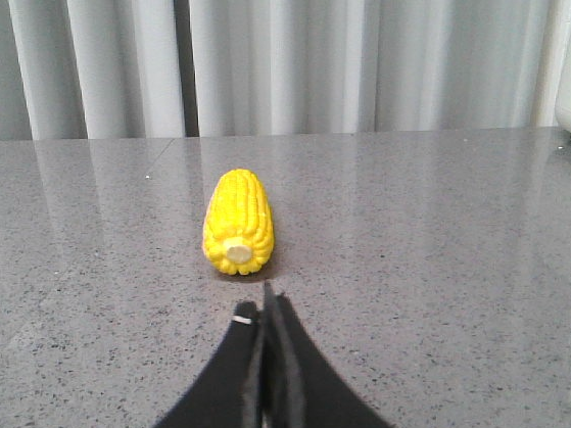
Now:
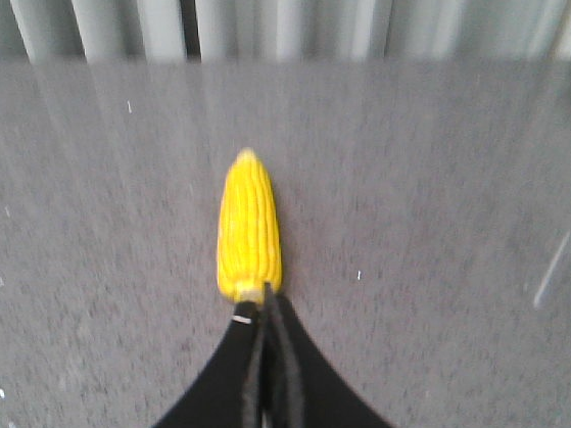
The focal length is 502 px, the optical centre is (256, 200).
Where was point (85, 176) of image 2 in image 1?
[73, 202]
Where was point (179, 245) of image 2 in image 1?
[164, 242]
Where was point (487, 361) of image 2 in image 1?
[515, 314]
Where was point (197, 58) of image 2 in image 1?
[196, 140]
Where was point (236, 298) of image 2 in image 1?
[224, 264]
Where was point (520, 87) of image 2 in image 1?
[507, 144]
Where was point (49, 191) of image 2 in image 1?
[34, 212]
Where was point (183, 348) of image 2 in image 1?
[160, 313]
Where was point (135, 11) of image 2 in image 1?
[139, 99]
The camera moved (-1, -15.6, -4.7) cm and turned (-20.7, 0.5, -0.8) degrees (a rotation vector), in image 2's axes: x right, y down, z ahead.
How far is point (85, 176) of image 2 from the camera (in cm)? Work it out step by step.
In image 1: (73, 202)
Lens distortion: small
With the camera's turn undone = (73, 202) rotated by (20.7, -0.5, 0.8) degrees = (57, 9)
Disparity in y = 9 - 176 = -167 px
Pixels from centre = 9 - 200 = -191 px
Depth = (focal length * move down - pixels from centre * move ahead) / disparity = (502 * (-15.6) - (-191) * (-4.7)) / (-167) = (-7831.2 - 897.7) / (-167) = -8728.9 / (-167) = 52.3 cm
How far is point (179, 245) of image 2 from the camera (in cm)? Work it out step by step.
In image 1: (164, 242)
Lens distortion: small
With the camera's turn undone = (164, 242) rotated by (20.7, -0.5, 0.8) degrees = (157, 55)
Disparity in y = 55 - 245 = -190 px
Pixels from centre = 55 - 200 = -145 px
Depth = (focal length * move down - pixels from centre * move ahead) / disparity = (502 * (-15.6) - (-145) * (-4.7)) / (-190) = (-7831.2 - 681.5) / (-190) = -8512.7 / (-190) = 44.8 cm
